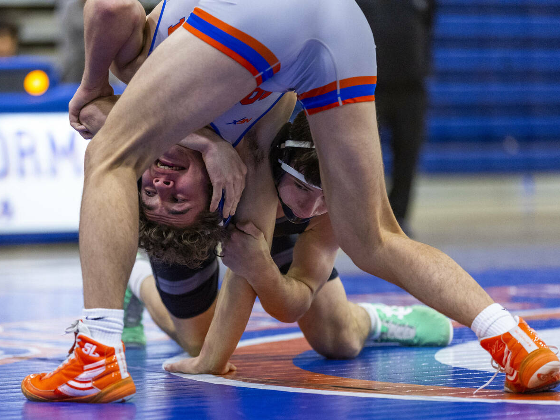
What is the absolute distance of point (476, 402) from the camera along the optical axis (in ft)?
10.6

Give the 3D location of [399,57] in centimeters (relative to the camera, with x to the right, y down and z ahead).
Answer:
(87, -111, 1083)

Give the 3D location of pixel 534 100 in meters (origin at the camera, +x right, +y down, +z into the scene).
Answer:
(3.37, -1.45, 19.81)

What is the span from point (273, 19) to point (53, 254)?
8.02 metres

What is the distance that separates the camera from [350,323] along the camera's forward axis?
16.3 feet

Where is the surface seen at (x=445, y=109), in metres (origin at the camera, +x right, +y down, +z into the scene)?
(2.12, -1.29, 19.23)

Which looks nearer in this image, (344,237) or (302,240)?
(344,237)

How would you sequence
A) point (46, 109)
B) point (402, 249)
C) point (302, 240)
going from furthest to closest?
point (46, 109) → point (302, 240) → point (402, 249)

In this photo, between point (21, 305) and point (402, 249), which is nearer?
point (402, 249)

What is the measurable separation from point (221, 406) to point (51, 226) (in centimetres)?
800

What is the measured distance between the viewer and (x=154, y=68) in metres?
3.24

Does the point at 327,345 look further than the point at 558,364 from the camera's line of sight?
Yes

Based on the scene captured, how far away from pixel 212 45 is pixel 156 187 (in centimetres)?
75

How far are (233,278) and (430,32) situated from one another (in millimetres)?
7200

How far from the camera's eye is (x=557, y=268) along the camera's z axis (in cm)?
867

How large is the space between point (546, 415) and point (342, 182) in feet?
3.17

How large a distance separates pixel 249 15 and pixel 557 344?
1883 mm

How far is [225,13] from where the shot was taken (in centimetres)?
325

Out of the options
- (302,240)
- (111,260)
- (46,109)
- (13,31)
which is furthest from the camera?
(13,31)

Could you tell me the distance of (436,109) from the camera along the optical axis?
62.7 ft

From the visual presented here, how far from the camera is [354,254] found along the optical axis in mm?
3887

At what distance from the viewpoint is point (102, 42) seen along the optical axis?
3.65m

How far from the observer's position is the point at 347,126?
3.56m
